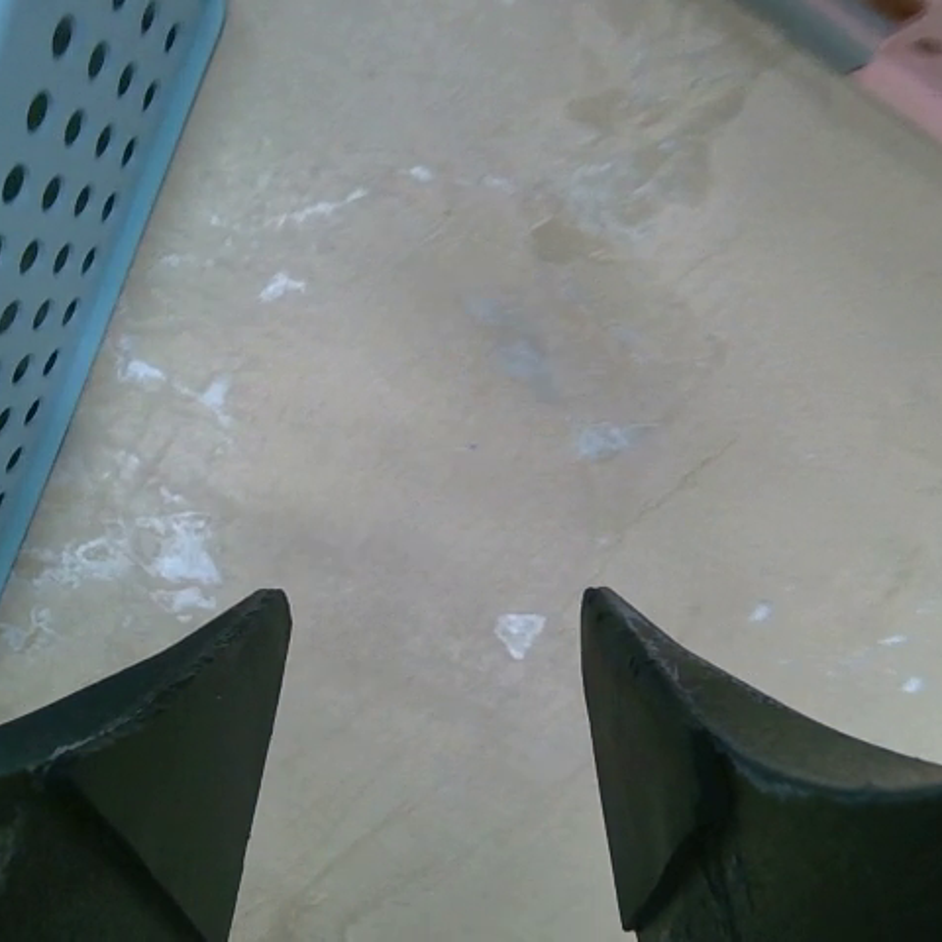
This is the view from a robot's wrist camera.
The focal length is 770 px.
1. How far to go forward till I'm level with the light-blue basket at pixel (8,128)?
Around 6.2 centimetres forward.
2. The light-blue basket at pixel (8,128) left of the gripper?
Yes
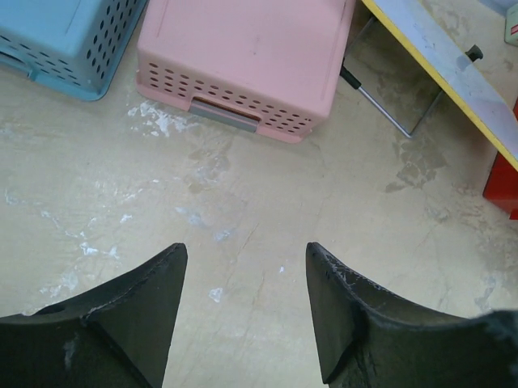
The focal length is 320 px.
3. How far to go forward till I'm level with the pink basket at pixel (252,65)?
Around 20.8 centimetres forward.
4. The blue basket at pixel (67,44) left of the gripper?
Yes
